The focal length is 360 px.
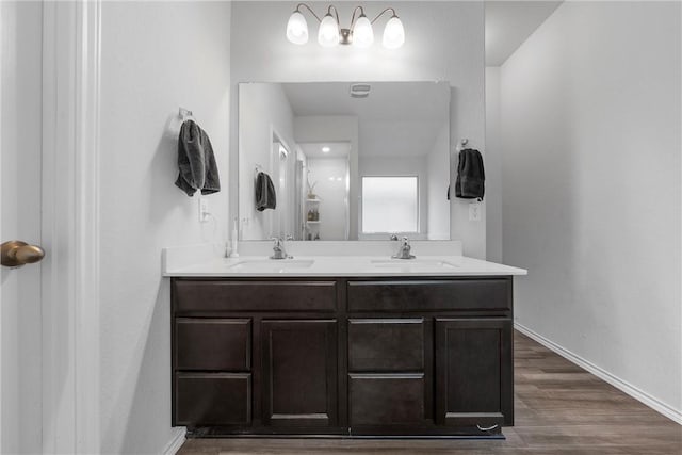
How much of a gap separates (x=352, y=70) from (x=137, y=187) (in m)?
1.54

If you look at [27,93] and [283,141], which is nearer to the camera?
[27,93]

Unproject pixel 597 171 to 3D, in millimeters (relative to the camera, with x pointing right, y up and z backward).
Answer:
(1738, 383, -2420)

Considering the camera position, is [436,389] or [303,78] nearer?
[436,389]

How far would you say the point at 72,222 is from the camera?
104cm

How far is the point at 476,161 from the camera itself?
7.34 feet

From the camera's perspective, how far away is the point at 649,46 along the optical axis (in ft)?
6.53

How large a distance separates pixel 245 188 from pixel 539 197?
96.6 inches

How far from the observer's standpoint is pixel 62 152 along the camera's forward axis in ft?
3.40

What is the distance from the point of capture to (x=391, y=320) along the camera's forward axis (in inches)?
63.2

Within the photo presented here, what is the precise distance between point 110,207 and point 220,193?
0.98m

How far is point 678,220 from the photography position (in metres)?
1.83

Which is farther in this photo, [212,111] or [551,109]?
[551,109]

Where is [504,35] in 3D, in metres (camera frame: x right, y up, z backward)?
(1.41, 1.66, -3.08)

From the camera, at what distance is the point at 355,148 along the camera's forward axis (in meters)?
2.29

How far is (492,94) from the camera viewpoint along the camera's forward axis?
11.9 feet

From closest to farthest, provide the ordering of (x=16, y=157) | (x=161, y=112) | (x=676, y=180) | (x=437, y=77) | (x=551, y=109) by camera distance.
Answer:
1. (x=16, y=157)
2. (x=161, y=112)
3. (x=676, y=180)
4. (x=437, y=77)
5. (x=551, y=109)

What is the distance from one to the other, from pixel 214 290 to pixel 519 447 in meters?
1.56

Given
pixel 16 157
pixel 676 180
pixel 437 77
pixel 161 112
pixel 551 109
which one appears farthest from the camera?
pixel 551 109

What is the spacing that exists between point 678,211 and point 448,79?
143 cm

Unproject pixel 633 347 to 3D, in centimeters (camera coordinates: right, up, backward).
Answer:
(175, -72, -214)

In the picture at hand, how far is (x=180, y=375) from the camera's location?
159 cm

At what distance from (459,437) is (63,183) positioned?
1881 millimetres
